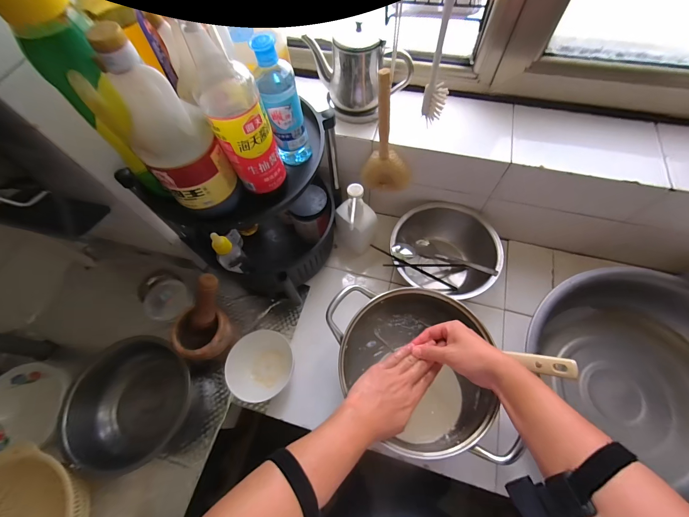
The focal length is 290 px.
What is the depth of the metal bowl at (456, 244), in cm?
64.5
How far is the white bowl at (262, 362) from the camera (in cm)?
57.3
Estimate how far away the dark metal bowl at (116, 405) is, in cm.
55.7
